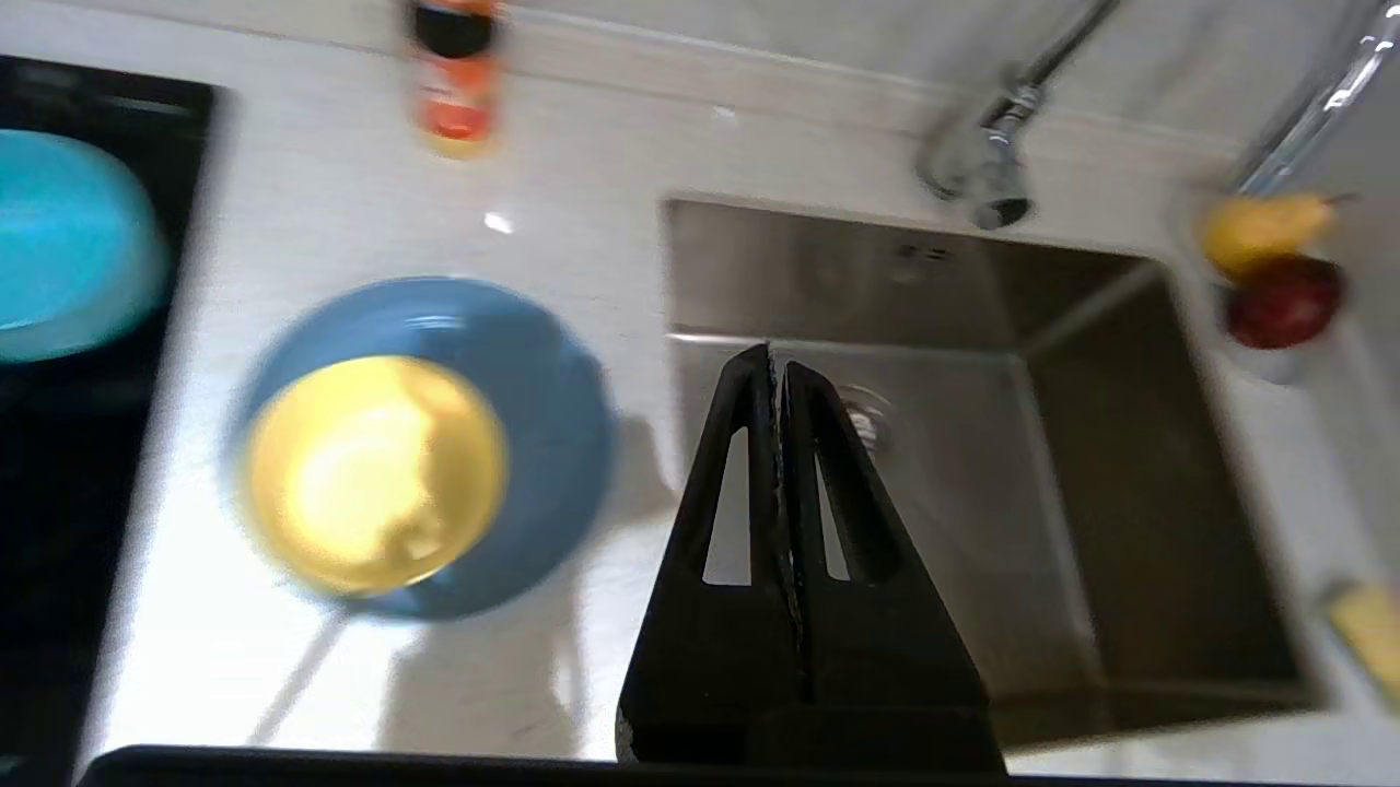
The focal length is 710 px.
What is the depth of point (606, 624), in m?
0.417
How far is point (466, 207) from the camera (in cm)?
49.3
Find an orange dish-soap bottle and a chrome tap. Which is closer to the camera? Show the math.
Orange dish-soap bottle: pixel (468, 124), depth ≈ 48.0 cm
Chrome tap: pixel (969, 162), depth ≈ 59.1 cm
Compare the depths: 48.0 < 59.1
Answer: orange dish-soap bottle
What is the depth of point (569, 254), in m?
0.503
